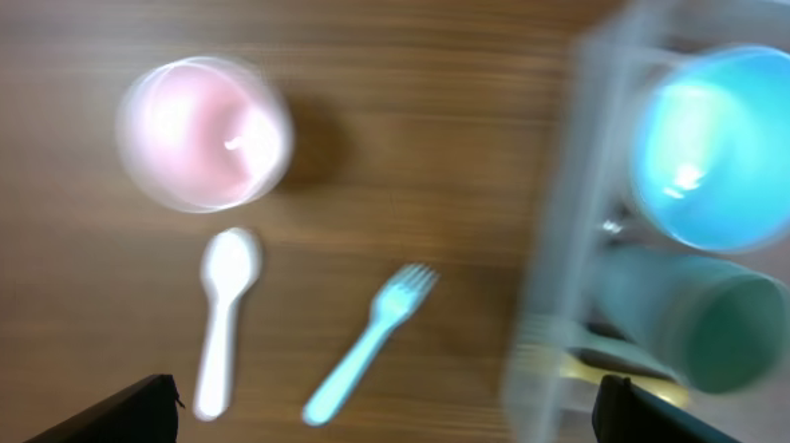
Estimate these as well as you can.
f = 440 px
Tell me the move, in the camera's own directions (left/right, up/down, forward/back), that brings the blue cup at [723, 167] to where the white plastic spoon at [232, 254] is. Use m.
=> 0.350 m to the left / 0.062 m down / 0.015 m forward
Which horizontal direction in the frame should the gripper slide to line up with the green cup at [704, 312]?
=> right
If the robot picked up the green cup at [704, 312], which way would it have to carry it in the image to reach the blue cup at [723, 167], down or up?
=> up
